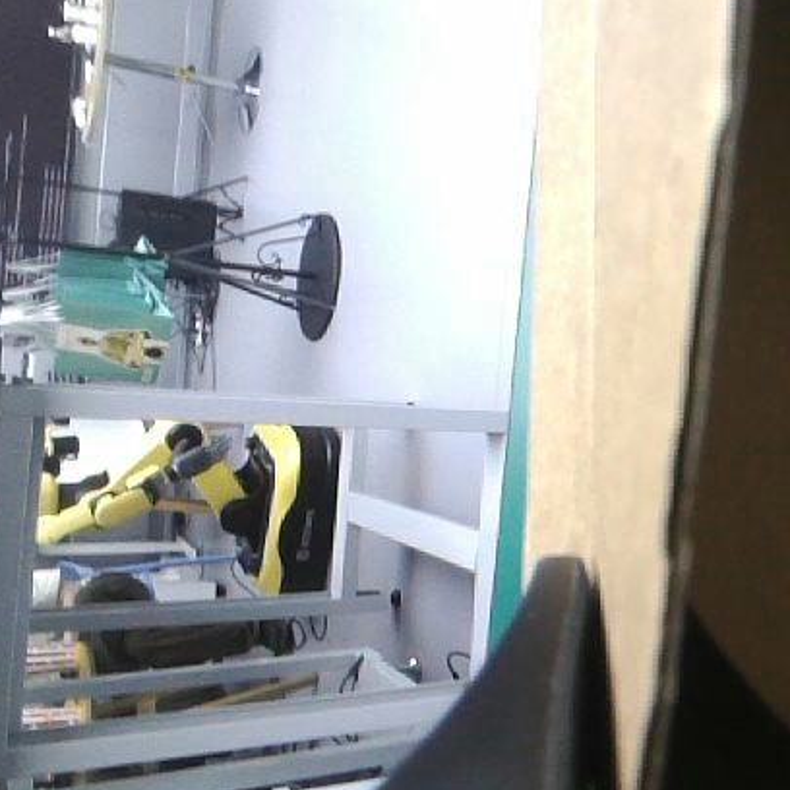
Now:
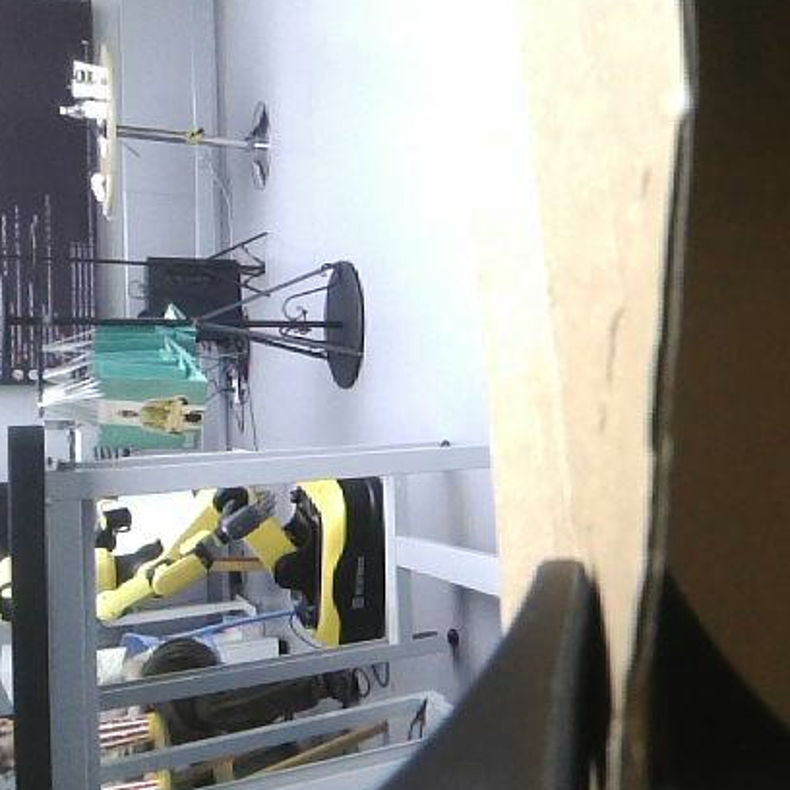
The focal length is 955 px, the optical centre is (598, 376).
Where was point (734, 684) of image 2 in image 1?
on the gripper
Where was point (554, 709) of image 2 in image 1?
on the gripper
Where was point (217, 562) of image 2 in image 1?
[163, 501]
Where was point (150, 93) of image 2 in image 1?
[143, 25]
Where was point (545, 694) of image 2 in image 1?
on the gripper
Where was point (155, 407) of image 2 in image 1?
[116, 338]
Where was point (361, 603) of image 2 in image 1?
[305, 555]
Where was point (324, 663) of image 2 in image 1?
[261, 610]
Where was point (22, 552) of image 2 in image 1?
out of view
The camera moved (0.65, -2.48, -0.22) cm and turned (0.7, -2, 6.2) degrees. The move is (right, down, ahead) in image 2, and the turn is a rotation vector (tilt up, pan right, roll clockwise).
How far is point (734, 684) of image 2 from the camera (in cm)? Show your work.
Match in image 1: it moves with the camera, so can't triangulate
Depth by eye ≈ 8.6 cm
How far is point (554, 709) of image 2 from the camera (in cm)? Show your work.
Match in image 1: it moves with the camera, so can't triangulate
Depth by eye ≈ 8.2 cm
